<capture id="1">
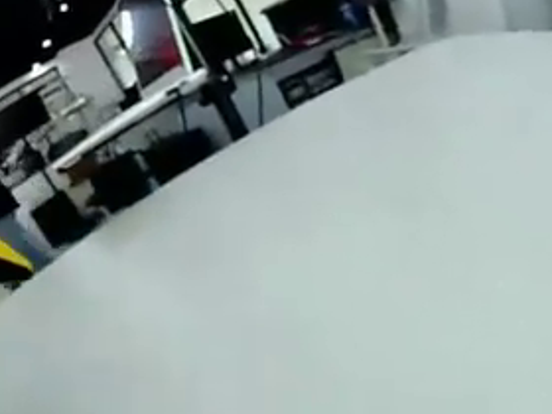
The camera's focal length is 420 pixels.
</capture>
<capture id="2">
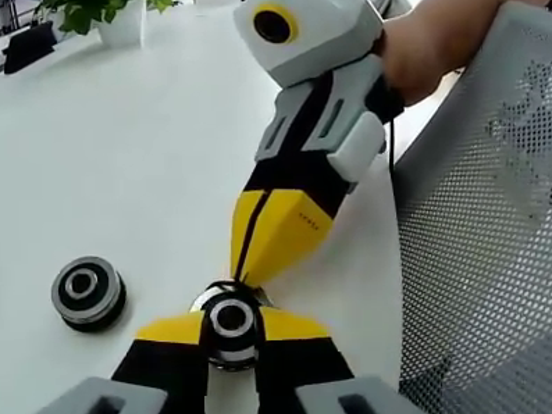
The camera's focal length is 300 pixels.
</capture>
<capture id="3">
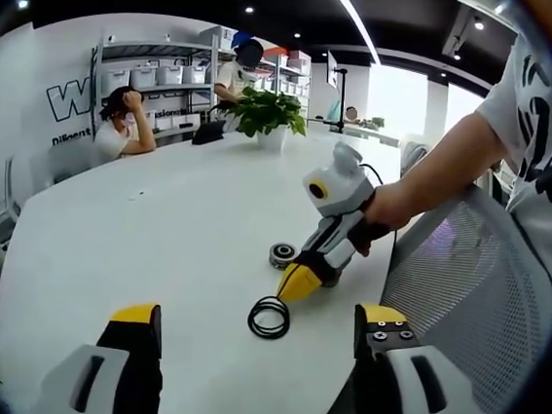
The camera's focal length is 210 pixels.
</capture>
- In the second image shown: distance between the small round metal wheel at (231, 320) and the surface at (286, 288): 4cm
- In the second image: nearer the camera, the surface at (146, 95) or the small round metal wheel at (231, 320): the small round metal wheel at (231, 320)
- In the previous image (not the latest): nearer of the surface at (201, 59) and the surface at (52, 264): the surface at (52, 264)
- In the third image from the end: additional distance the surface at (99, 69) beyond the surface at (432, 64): 368cm
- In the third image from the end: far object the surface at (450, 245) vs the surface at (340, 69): the surface at (340, 69)
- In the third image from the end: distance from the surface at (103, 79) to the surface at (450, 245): 489cm
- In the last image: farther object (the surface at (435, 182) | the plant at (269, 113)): the plant at (269, 113)
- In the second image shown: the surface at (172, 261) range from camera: 17cm
